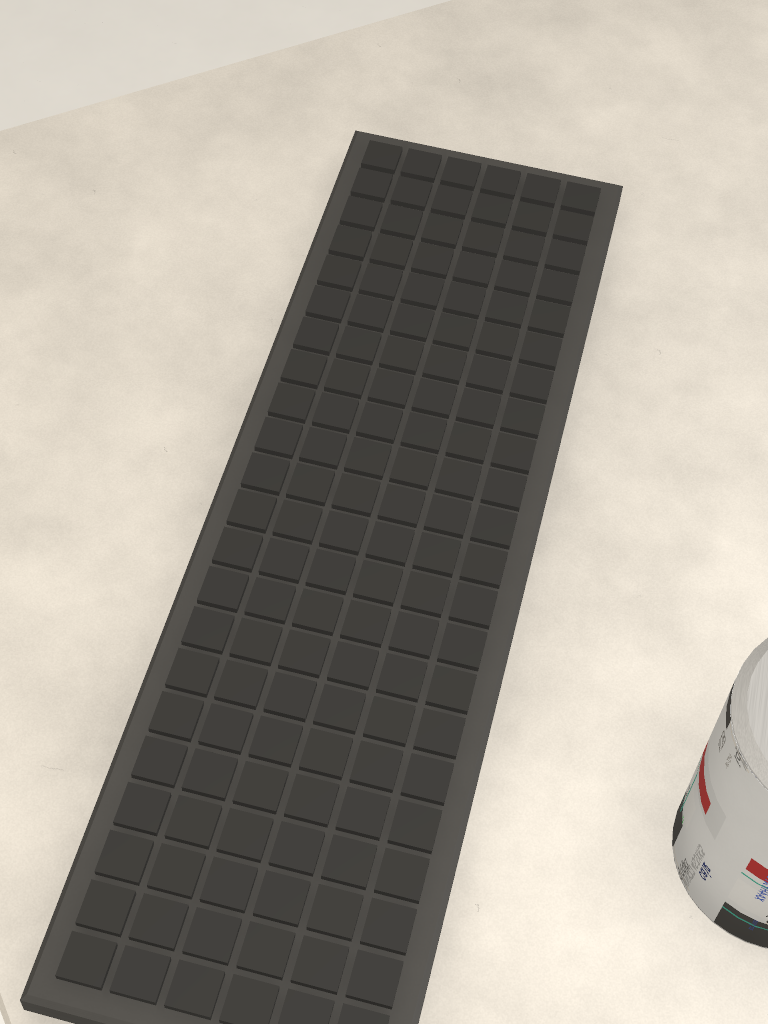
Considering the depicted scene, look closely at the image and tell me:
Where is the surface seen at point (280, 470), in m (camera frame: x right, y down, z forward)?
(-0.042, -0.017, 0.674)

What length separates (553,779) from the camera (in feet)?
2.034

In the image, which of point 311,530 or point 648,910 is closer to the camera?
point 648,910

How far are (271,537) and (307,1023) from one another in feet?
0.638

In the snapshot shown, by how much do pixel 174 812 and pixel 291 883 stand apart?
4.9cm

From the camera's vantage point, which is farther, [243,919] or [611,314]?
[611,314]

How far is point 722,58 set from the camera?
85.2 centimetres

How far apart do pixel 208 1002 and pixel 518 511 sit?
0.231m

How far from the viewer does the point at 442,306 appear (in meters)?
0.731

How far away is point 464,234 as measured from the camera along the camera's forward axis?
756mm

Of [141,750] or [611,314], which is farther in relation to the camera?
[611,314]

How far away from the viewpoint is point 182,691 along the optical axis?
0.619 meters

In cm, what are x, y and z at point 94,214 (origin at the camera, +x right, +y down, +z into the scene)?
(-13.5, -13.8, 77.4)

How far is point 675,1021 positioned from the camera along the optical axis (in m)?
0.570

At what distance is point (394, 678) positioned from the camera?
2.041 ft

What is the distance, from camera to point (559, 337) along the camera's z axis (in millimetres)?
724

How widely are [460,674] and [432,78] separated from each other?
1.146 ft
